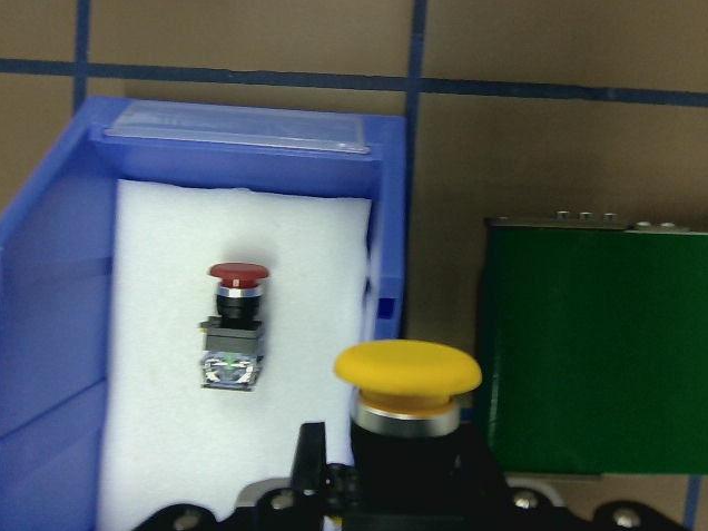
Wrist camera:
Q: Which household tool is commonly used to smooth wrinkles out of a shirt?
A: A clothes iron
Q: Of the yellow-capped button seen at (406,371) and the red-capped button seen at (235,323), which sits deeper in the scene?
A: The red-capped button
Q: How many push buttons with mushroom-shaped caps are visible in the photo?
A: There are two push buttons with mushroom-shaped caps.
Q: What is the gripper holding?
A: A yellow-capped push button
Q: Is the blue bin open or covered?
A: The blue bin is open at the top.
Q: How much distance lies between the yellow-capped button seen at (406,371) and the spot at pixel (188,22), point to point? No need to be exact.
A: Around 13 in
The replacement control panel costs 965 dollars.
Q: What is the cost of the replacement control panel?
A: The replacement control panel costs 965 dollars.
